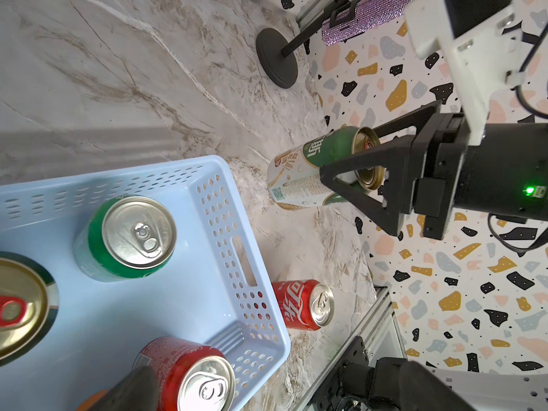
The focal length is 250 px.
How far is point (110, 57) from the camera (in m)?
0.31
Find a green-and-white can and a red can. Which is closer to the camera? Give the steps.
Green-and-white can: pixel (123, 247), depth ≈ 18.6 cm
Red can: pixel (305, 298), depth ≈ 32.5 cm
Depths: 18.6 < 32.5
Closer to the camera: green-and-white can
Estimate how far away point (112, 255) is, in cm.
18.1
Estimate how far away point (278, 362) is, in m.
0.31
